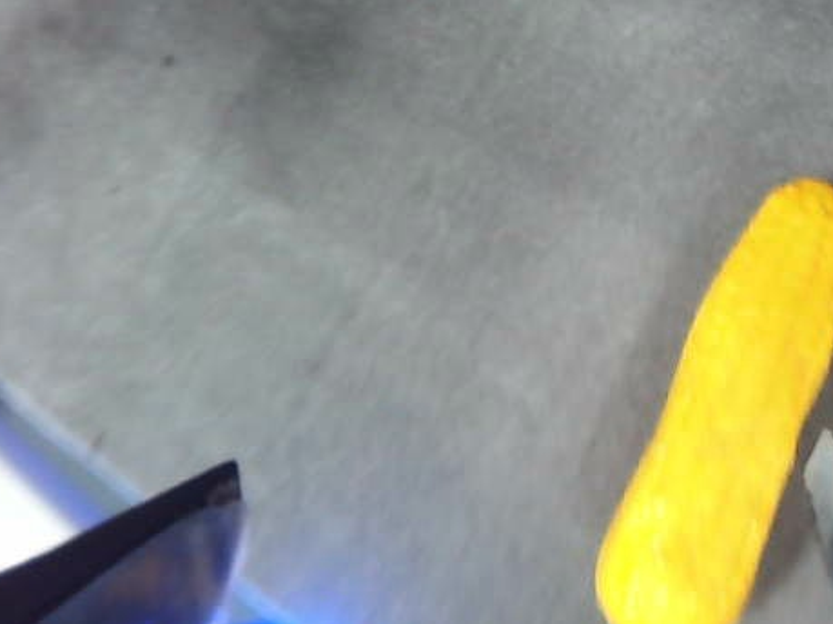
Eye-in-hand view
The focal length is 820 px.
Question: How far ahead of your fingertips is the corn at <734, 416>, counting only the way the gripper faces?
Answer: 7.7 cm

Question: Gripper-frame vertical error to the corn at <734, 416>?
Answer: 2.7 cm down

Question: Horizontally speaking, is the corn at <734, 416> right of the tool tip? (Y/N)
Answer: Y

